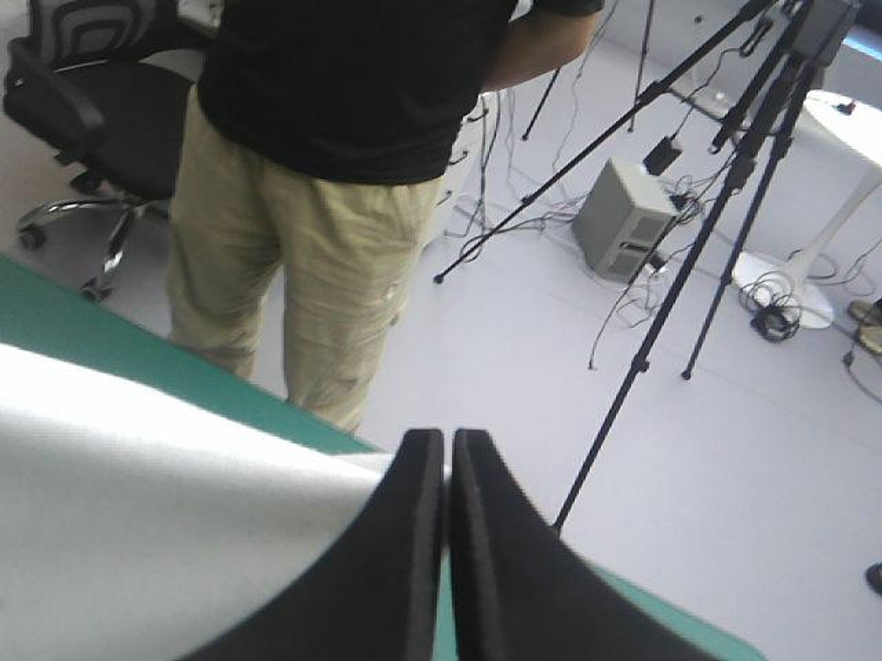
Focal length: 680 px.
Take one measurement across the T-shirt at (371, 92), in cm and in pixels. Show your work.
True span ~ 34.3 cm
Opposite edges: (199, 92), (478, 92)
Span in pixels = 478 - 199 = 279 px
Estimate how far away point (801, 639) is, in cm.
156.4
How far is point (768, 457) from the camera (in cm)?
201.2
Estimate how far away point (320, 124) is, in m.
0.754
